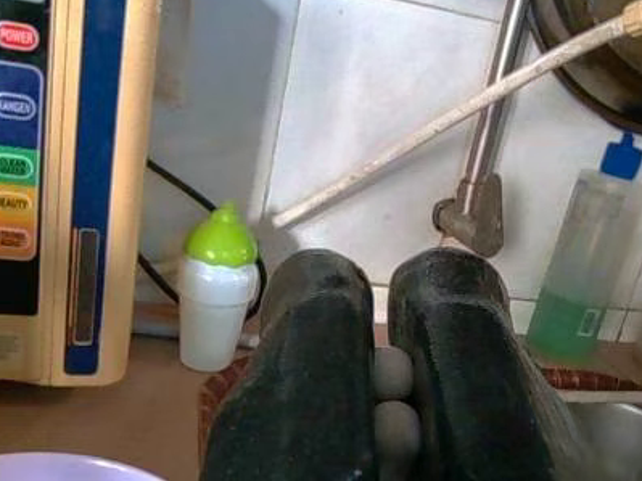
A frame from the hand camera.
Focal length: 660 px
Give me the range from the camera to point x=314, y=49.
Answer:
Its depth is about 49.8cm.
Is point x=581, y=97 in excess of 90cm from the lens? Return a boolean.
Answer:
false
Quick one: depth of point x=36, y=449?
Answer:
Roughly 34.2cm.
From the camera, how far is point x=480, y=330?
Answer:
7.4cm, roughly.
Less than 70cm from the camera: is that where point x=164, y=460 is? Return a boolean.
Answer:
true
